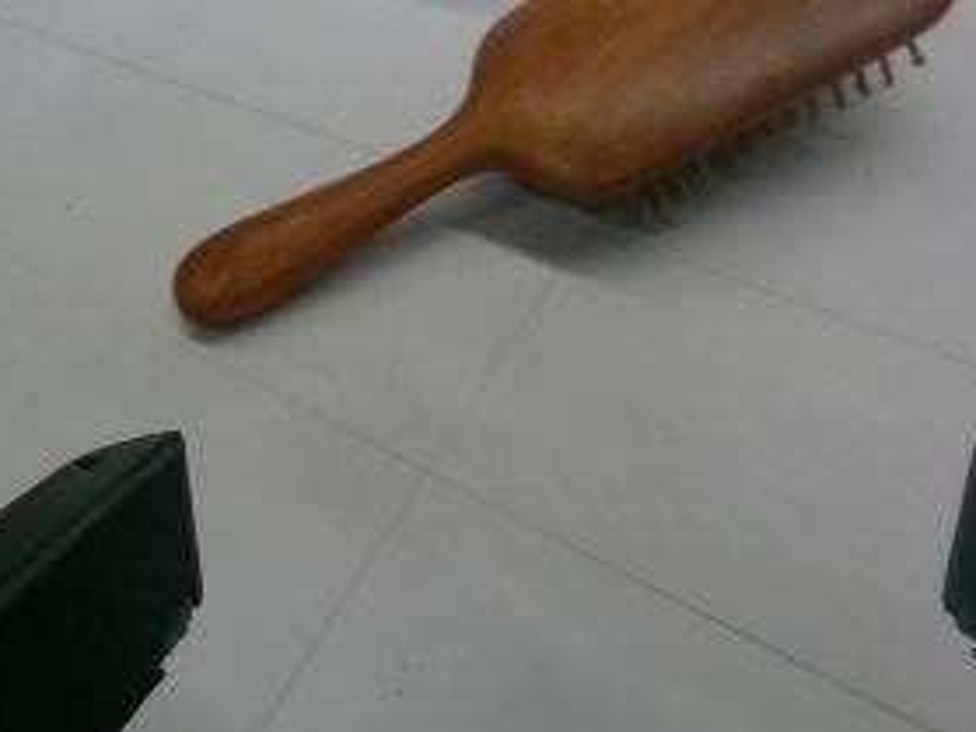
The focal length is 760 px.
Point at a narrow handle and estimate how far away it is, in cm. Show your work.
Location: (271, 253)
Edges: (178, 302), (475, 154)
Size in pixels = √((475 − 178)² + (302 − 154)²) = 332 px
Physical size ≈ 9.9 cm
Depth = focal length × physical size ÷ size in pixels = 760 × 9.9 ÷ 332 = 22.7 cm
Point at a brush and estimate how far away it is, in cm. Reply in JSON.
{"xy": [620, 85], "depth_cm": 20.5}
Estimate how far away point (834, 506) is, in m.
0.189
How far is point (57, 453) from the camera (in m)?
0.225
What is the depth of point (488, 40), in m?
0.230
